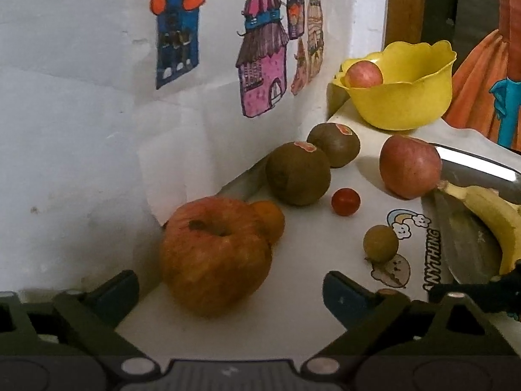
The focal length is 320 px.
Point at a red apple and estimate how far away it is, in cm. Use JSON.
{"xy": [217, 255], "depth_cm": 14.8}
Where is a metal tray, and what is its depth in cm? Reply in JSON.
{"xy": [470, 251], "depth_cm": 21.9}
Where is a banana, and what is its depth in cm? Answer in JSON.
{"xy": [494, 210], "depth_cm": 23.3}
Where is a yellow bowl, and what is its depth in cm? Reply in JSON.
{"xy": [413, 95], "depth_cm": 35.9}
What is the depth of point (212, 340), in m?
0.16
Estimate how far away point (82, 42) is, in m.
0.10
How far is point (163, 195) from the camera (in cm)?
17.2
